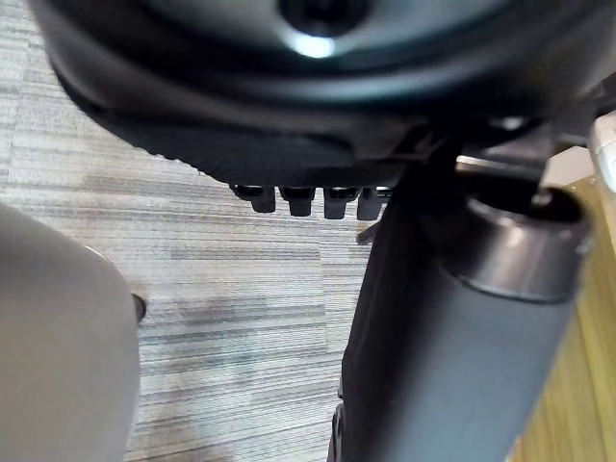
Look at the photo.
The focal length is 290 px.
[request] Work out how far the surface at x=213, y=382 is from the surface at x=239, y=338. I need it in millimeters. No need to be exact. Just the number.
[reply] 84
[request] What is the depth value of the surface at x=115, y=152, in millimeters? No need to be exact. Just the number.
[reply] 523
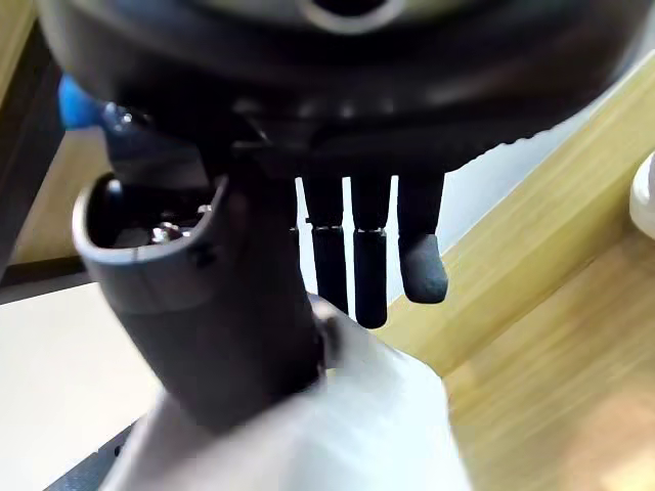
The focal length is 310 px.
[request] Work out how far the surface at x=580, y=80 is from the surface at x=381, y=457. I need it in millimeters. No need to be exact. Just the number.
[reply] 80
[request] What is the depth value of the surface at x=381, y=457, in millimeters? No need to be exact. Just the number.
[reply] 66
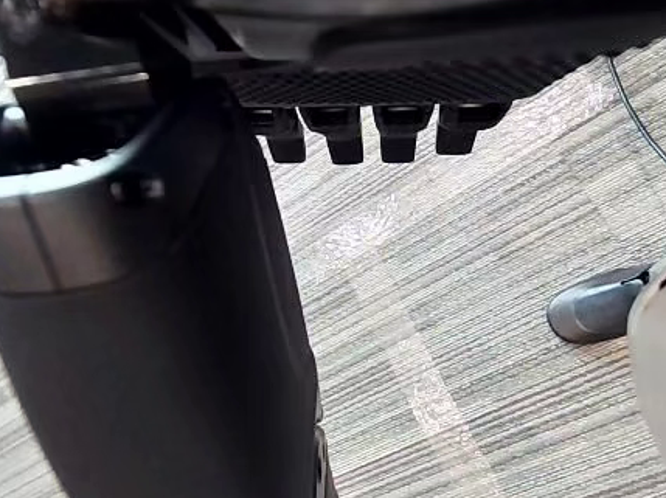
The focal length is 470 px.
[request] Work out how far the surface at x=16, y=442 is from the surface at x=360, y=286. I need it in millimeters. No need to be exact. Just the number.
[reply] 783
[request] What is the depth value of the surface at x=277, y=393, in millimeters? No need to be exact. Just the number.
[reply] 64
